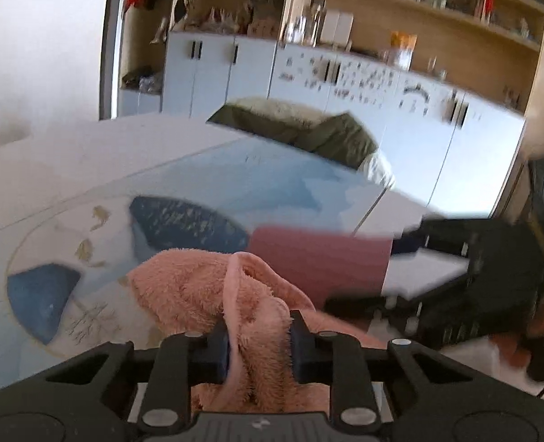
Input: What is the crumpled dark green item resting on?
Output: The dark green item is on the table.
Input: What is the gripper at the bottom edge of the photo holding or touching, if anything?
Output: It is at a soft, fluffy pink cloth, which lies between its black fingers.
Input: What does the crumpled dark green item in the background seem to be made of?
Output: Fabric
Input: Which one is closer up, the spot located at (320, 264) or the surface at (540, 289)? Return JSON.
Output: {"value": "surface at (540, 289)"}
